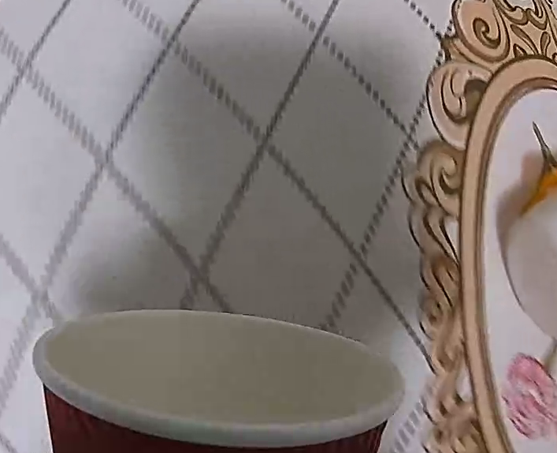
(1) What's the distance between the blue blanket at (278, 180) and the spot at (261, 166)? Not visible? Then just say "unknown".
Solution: unknown
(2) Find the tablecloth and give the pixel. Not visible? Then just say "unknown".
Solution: (79, 58)
